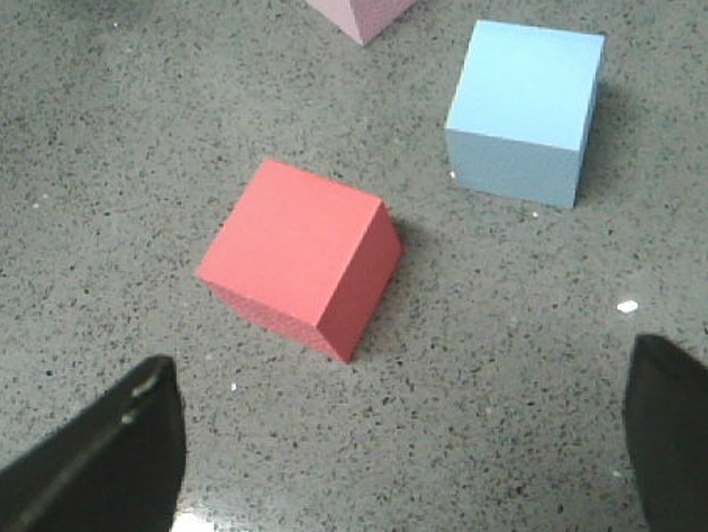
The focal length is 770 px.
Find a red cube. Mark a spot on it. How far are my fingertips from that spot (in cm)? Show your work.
Where the fingertips would meet: pixel (416, 404), depth ≈ 11.7 cm
Red cube: pixel (305, 251), depth ≈ 32.2 cm
Ahead = object depth - fingertip depth = 32.2 - 11.7 = 20.5 cm
Right of the fingertips ≈ -4.1 cm
Down from the fingertips ≈ -0.8 cm
Straight-line distance = √(ahead² + right² + down²) = √(20.5² + (-4.1)² + (-0.8)²) = 20.9 cm
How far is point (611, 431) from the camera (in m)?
0.329
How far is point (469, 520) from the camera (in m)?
0.322
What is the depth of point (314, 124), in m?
0.422
